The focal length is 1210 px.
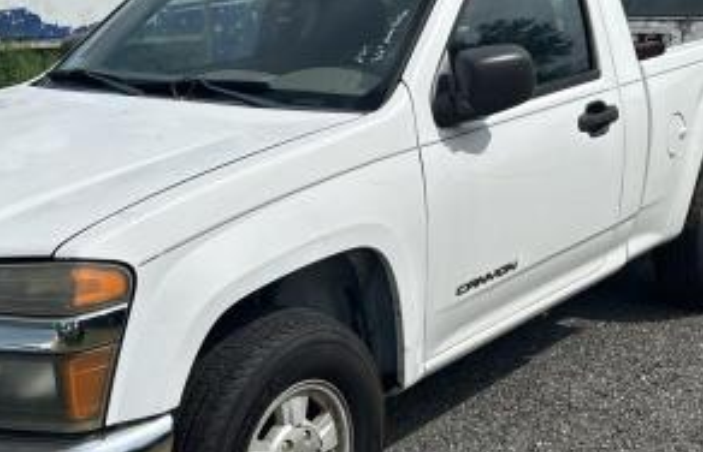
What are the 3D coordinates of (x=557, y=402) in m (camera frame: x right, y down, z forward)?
(0.79, 0.68, 4.69)

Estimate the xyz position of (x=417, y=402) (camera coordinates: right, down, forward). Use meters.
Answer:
(0.26, 0.69, 4.72)

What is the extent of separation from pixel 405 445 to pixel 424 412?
12.7 inches

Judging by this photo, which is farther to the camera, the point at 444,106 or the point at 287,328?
the point at 444,106

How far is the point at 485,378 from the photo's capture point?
16.2ft

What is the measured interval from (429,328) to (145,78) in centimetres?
131

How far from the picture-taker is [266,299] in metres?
3.33

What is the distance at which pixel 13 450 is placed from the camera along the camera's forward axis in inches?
105

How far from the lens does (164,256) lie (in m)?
2.79

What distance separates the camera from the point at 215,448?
2.86 m

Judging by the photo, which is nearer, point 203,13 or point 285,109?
point 285,109

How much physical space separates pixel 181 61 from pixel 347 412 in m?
1.47

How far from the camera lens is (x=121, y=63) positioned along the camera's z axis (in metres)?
4.33

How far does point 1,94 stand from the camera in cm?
435

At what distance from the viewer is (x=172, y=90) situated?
3.96m

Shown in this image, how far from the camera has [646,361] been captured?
16.8 feet

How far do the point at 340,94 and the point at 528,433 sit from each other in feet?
4.99

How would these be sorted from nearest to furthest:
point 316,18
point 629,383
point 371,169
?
point 371,169 < point 316,18 < point 629,383

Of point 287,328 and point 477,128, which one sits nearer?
point 287,328

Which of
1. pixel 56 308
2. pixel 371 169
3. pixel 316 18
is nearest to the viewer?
pixel 56 308

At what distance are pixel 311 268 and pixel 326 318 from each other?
219 millimetres

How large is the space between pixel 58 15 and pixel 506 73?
10792mm

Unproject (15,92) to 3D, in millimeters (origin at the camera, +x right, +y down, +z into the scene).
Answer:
(-1200, -478, 4299)
